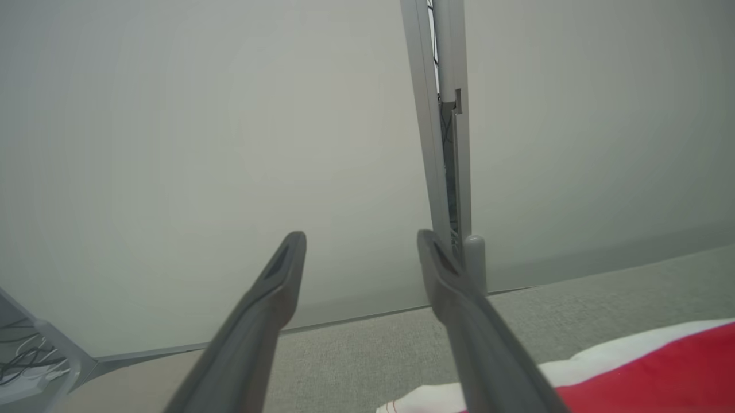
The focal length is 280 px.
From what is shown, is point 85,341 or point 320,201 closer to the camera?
point 320,201

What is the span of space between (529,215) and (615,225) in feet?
0.559

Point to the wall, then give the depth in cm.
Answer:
(173,143), 40.1 cm

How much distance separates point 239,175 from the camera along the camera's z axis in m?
0.430

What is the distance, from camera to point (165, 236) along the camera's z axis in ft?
1.603

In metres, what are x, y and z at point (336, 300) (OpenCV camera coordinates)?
(-0.064, 0.173, 0.584)

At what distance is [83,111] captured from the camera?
373mm

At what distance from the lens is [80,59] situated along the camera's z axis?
0.339 m

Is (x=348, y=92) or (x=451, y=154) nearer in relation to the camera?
(x=348, y=92)

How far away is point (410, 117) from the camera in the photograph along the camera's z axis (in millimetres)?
392

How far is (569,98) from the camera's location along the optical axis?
383 mm

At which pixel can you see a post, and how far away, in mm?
[442,143], 421 mm

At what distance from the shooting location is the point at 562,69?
363mm

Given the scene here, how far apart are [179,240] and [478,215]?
529mm

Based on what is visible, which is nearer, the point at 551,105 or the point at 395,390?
the point at 395,390

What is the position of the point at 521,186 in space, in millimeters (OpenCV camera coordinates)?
(253, -51, 460)

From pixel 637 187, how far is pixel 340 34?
0.531 meters

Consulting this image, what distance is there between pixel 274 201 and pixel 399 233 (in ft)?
0.714

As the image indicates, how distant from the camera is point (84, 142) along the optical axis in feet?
1.302
